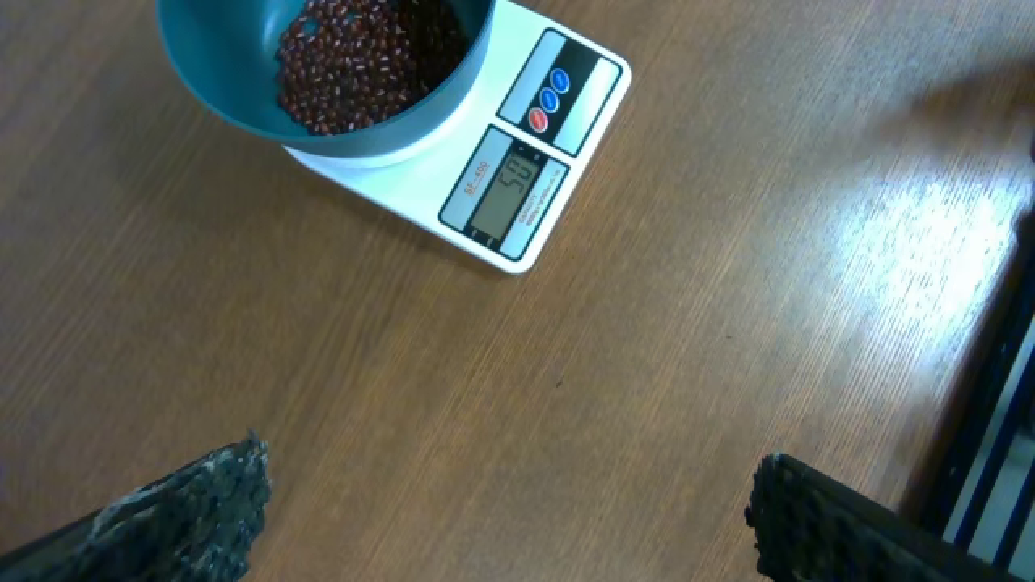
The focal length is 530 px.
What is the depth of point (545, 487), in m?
0.305
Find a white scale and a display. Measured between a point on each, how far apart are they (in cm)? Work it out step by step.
White scale: pixel (479, 183), depth ≈ 31.5 cm
Display: pixel (519, 170), depth ≈ 31.8 cm
Offset across the image ≈ 2.6 cm
Depth offset = 31.8 − 31.5 = 0.3 cm
Straight-line distance = √(offset across the image² + depth offset²) = √(2.6² + 0.3²) = 2.6 cm
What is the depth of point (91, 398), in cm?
32.7
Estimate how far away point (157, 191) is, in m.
0.347
